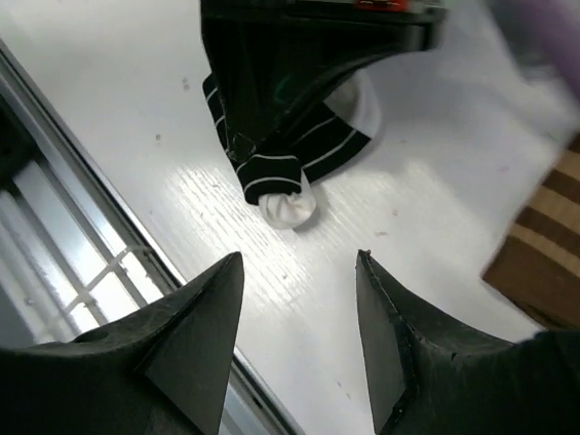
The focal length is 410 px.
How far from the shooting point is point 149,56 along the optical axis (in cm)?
28.7

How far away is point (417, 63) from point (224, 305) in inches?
7.62

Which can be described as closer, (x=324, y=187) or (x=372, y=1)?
(x=372, y=1)

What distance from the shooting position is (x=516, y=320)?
207mm

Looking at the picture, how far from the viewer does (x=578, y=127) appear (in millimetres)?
211

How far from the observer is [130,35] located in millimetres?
293

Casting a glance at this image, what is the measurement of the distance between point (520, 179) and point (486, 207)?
0.025 meters

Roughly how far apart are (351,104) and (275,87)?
0.059 meters

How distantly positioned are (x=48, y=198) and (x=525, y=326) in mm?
312

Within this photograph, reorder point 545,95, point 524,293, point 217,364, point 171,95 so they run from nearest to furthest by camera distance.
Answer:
point 217,364, point 524,293, point 545,95, point 171,95

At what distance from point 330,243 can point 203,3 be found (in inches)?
5.50

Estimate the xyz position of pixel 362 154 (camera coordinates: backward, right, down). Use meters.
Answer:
(-0.240, 0.044, -0.038)

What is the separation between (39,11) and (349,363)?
1.124 ft

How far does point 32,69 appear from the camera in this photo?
0.311 meters

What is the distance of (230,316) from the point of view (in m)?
0.129

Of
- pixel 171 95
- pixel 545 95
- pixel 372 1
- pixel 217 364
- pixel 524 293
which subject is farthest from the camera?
pixel 171 95

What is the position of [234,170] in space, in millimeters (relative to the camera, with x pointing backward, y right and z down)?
(-242, -33, -28)

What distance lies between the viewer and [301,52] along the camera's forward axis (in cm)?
17.6

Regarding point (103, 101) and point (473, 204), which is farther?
point (103, 101)

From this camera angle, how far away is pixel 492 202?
21.8 centimetres

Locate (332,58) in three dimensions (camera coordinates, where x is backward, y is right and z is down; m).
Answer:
(-0.167, 0.018, -0.066)

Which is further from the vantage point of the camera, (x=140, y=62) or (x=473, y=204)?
(x=140, y=62)

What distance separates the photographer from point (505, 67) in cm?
22.5
